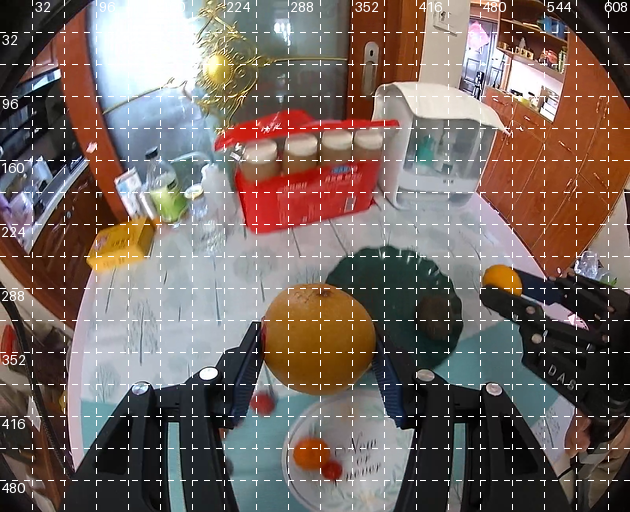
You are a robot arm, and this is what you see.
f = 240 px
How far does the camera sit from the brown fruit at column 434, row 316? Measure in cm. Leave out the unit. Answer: 32.5
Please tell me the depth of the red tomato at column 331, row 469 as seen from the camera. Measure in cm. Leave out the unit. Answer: 22.2
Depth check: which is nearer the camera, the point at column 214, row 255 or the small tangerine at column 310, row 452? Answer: small tangerine at column 310, row 452
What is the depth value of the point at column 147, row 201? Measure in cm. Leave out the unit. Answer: 45.3
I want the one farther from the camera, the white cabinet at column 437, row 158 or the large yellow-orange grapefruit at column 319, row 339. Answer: white cabinet
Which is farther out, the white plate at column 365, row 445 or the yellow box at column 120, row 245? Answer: yellow box
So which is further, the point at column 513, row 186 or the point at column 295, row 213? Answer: point at column 513, row 186
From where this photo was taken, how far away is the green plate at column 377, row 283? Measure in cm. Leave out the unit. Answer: 40.9
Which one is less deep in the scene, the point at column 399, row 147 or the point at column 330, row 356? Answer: point at column 330, row 356
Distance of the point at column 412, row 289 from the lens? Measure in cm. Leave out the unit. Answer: 40.2
